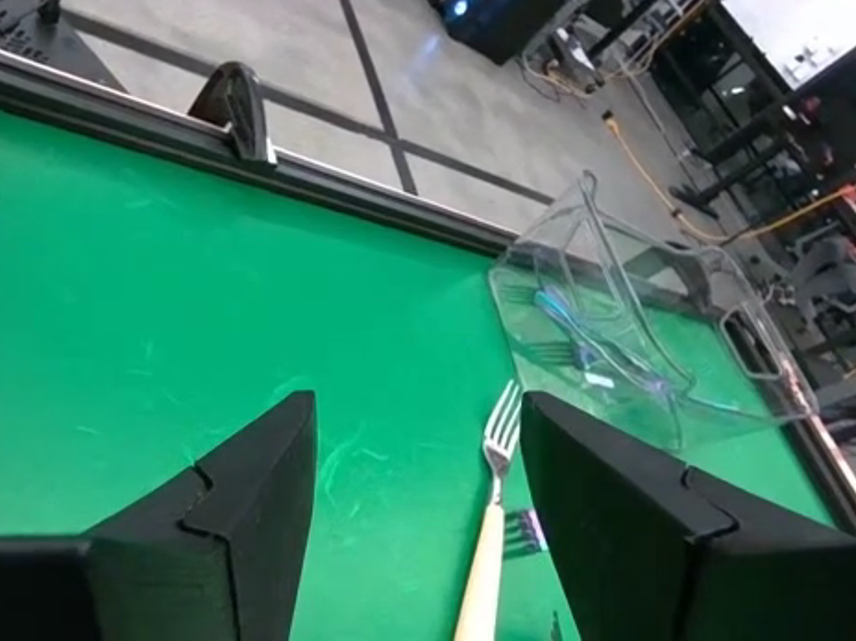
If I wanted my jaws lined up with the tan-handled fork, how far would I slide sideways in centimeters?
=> Right 7.4 cm
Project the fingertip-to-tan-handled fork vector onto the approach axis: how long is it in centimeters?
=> 23.2 cm
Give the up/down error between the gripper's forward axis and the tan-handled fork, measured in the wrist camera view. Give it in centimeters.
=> Down 14.7 cm
